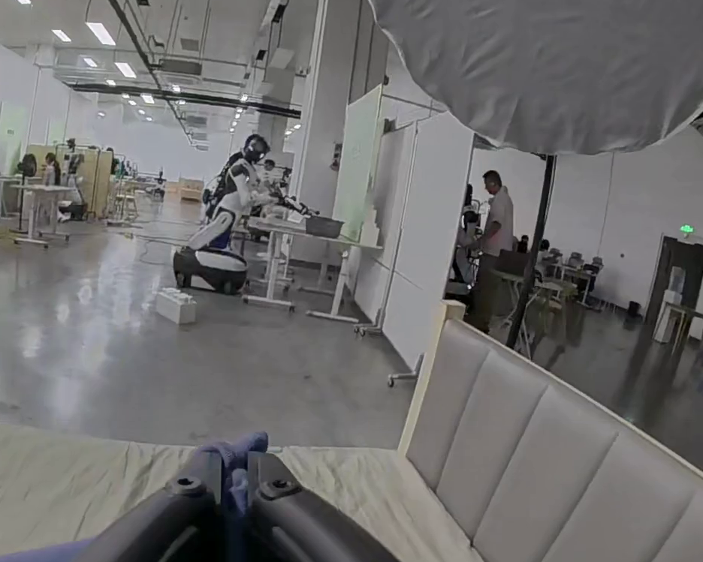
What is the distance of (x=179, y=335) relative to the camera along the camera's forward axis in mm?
2680

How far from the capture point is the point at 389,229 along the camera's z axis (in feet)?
11.969

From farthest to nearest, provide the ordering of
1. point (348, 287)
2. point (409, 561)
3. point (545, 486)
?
point (348, 287), point (409, 561), point (545, 486)

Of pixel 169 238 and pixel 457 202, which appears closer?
pixel 457 202

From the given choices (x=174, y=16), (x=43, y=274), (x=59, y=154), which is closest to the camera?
(x=43, y=274)

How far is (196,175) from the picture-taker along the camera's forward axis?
6239 mm

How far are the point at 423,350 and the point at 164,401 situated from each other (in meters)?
1.615

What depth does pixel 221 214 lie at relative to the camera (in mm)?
3782

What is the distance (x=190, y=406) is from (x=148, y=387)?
27.2 centimetres

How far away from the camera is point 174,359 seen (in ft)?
7.535

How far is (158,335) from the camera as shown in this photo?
2.594 metres

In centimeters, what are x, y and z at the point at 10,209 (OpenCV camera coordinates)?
(-506.2, -111.9, 492.6)

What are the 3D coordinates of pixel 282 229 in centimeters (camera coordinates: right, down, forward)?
(-60.5, -46.4, 375.6)

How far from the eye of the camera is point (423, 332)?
108.73 inches

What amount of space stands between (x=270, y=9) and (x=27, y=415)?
6.671 metres

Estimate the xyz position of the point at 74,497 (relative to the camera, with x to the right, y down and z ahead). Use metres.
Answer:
(-0.460, 0.393, 0.570)

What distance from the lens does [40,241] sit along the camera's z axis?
13.746 ft

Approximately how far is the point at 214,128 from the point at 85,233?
263.6 centimetres

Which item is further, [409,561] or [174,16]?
[174,16]

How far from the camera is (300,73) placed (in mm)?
6472

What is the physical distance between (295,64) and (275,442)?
6.360 metres

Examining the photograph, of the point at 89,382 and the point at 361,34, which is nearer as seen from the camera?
the point at 89,382

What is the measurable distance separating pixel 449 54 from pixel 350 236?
2.972 metres
